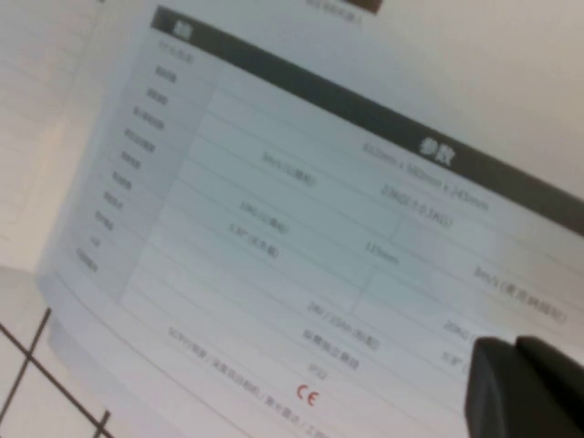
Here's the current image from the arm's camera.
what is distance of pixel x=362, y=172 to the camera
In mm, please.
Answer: ~157 millimeters
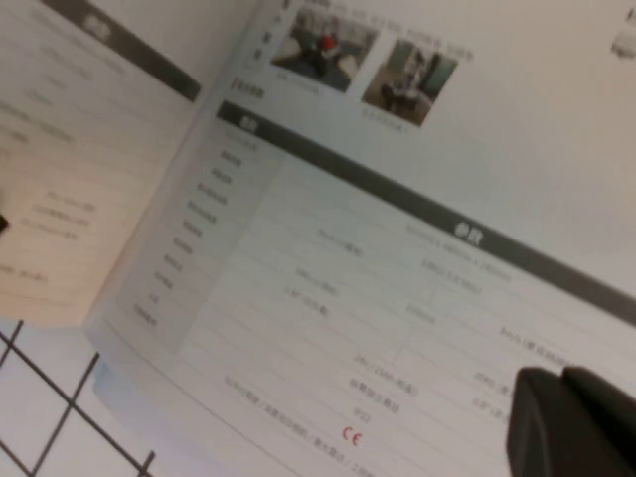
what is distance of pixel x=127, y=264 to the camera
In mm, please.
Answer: ~248 millimeters
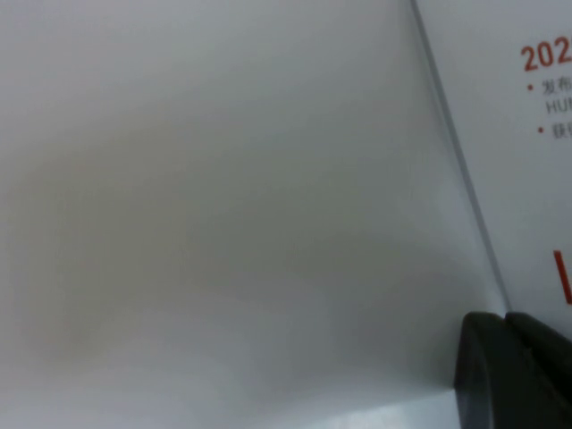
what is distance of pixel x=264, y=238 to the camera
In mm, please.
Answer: ~124 millimeters
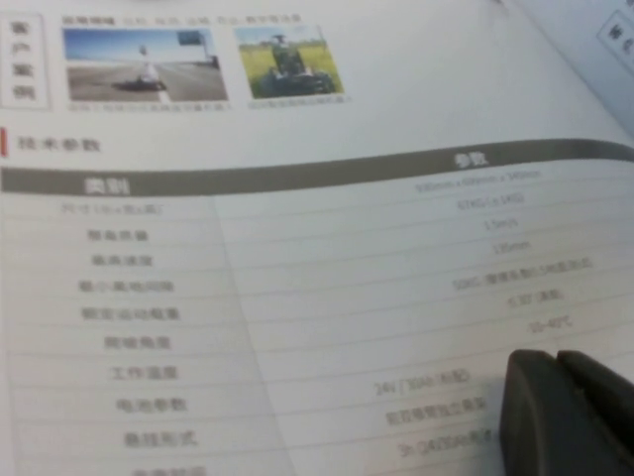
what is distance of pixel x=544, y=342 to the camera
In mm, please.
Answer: ~140 millimeters
